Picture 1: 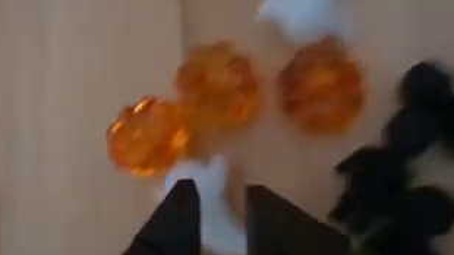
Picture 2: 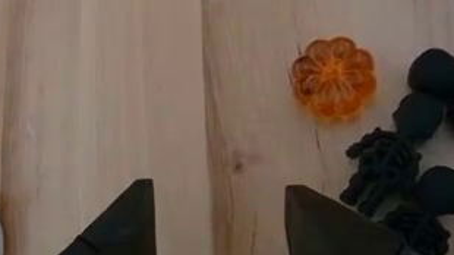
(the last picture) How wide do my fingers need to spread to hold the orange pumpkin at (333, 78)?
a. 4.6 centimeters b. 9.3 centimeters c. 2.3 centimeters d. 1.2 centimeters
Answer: c
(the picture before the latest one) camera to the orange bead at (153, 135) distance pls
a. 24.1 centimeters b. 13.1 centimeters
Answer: b
